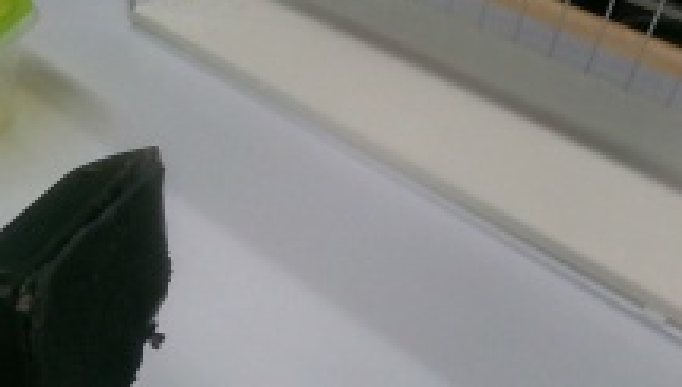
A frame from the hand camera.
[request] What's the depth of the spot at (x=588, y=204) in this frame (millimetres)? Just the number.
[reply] 323
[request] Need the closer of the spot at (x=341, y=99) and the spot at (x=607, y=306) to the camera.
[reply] spot at (x=607, y=306)
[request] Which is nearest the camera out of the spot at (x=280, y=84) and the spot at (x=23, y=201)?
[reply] spot at (x=23, y=201)
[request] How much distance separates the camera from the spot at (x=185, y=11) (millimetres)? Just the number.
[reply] 425
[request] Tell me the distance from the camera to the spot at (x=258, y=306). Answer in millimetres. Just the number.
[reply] 275
